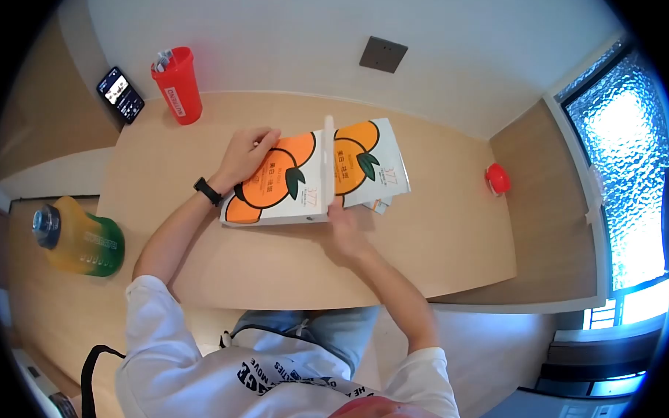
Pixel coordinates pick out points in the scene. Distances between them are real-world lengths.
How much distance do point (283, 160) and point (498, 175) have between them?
66.2cm

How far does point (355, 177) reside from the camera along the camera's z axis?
32.8 centimetres

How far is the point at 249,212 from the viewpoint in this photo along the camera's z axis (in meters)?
0.35

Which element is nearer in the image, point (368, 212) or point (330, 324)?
point (368, 212)

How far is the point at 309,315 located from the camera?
67.7cm

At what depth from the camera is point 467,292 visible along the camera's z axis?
602 millimetres

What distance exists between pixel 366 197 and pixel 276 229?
157 millimetres

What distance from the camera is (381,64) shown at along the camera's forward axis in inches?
17.04

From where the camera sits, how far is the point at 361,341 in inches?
21.87

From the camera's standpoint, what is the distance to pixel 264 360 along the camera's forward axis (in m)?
0.34

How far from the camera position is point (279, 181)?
353 millimetres

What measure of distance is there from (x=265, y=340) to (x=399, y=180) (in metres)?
0.47

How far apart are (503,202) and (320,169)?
63.4 centimetres

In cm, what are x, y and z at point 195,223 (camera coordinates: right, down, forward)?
(-23.4, 2.3, 33.1)

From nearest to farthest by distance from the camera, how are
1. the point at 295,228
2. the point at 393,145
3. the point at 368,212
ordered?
the point at 393,145, the point at 295,228, the point at 368,212

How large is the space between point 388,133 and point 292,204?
18.2 cm

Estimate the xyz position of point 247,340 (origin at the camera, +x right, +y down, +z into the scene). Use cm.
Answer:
(-21.5, 32.5, 46.3)

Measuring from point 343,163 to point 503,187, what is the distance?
608 mm

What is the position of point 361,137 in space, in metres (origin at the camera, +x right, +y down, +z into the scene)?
(0.042, -0.110, 0.334)

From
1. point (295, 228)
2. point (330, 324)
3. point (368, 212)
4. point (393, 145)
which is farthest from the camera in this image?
point (330, 324)

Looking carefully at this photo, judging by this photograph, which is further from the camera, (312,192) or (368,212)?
(368,212)

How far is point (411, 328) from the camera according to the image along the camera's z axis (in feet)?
1.19

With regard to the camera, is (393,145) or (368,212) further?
(368,212)
